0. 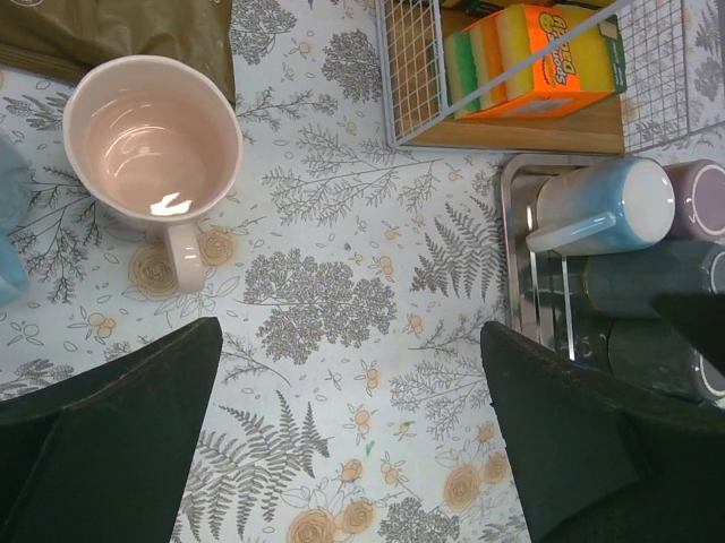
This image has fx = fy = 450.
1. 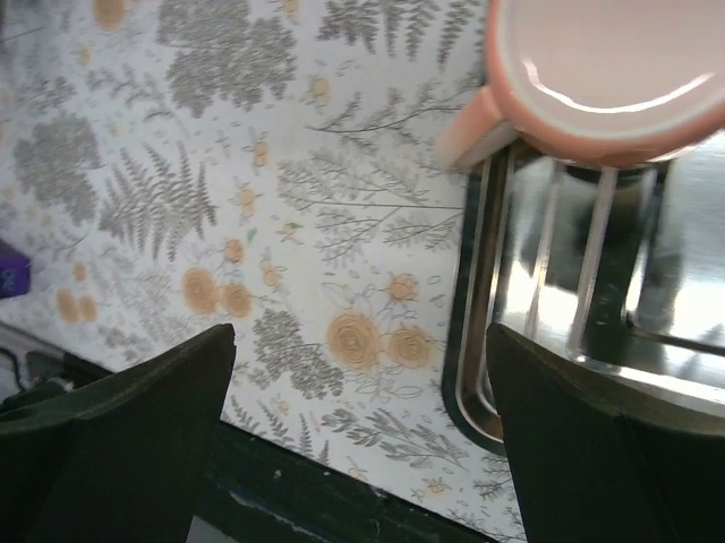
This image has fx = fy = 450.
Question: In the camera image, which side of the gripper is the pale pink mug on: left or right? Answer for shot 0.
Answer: Left.

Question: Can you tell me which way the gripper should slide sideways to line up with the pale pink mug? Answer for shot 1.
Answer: Right.

